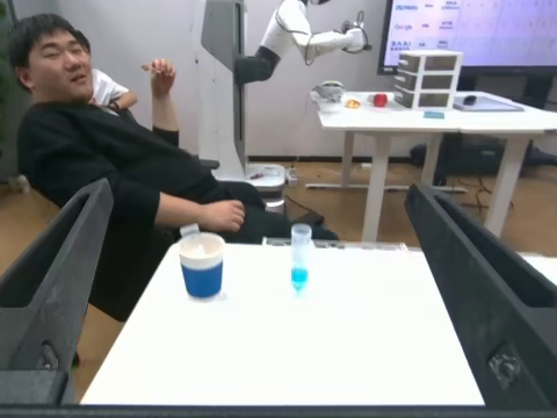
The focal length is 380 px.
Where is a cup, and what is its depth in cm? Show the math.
Pixel: (201, 245)
Edge pixels: (201, 232), (201, 297)
Size in pixels = 297 - 232 = 65 px
Real size ≈ 10.5 cm
Depth = focal length * real size / size in pixels = 380 * 10.5 / 65 = 61.4 cm
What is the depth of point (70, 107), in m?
1.015
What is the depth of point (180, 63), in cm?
334.0
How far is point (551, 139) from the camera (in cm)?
323.4
